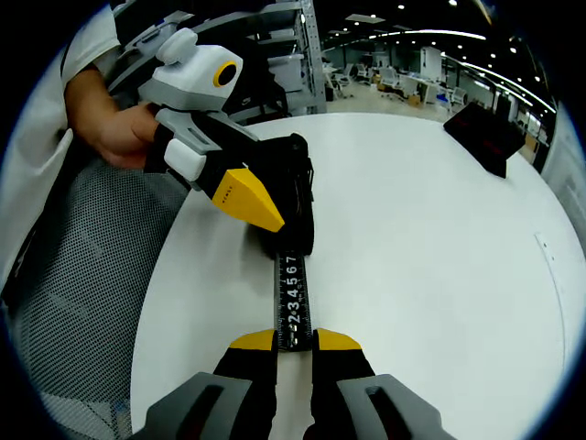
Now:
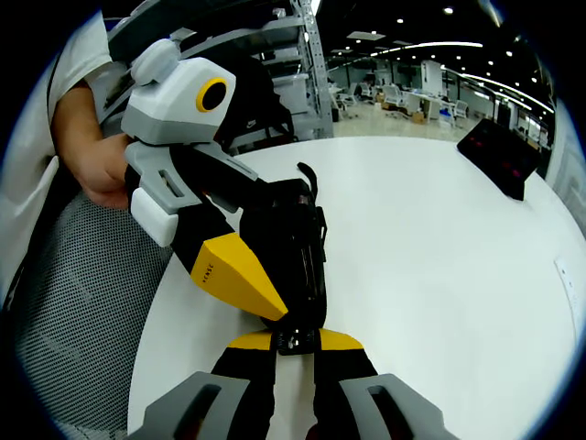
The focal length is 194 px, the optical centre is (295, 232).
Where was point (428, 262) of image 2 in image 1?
[404, 211]
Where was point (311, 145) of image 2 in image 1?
[304, 119]
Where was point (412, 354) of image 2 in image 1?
[391, 281]
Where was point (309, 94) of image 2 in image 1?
[303, 74]
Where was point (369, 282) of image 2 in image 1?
[352, 223]
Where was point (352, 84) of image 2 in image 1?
[349, 65]
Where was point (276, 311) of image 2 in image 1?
[276, 222]
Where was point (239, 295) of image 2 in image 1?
[251, 208]
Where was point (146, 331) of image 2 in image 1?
[155, 278]
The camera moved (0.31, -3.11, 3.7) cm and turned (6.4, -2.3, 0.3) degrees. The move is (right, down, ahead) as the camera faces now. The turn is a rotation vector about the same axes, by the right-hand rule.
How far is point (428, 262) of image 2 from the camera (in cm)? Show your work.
In image 1: (404, 211)
Lens distortion: too large to triangulate
Depth ~ 15.0 cm
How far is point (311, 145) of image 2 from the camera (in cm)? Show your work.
In image 1: (304, 119)
Lens distortion: too large to triangulate
Depth ~ 42.3 cm
